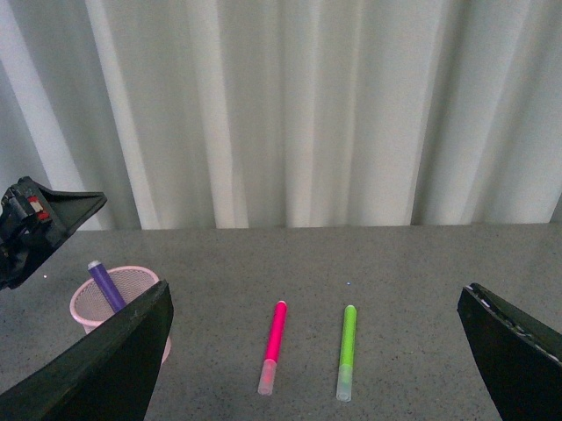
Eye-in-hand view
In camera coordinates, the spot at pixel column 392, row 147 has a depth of 60.4cm.
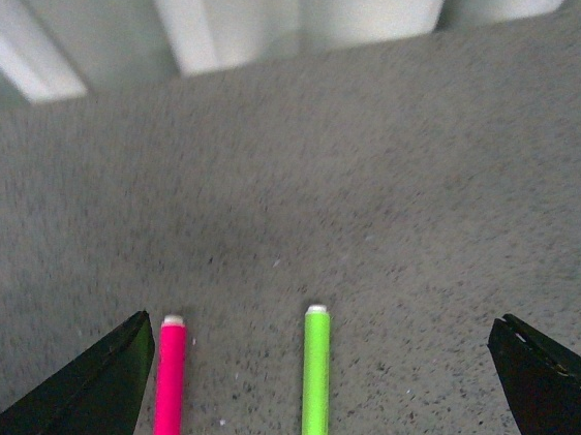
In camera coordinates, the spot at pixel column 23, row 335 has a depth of 27.4cm.
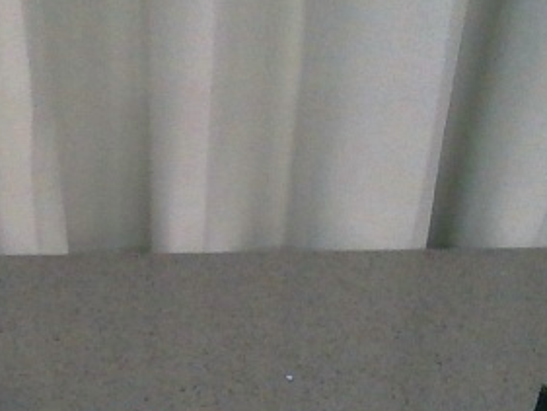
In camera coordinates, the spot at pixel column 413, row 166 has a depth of 66.9cm.
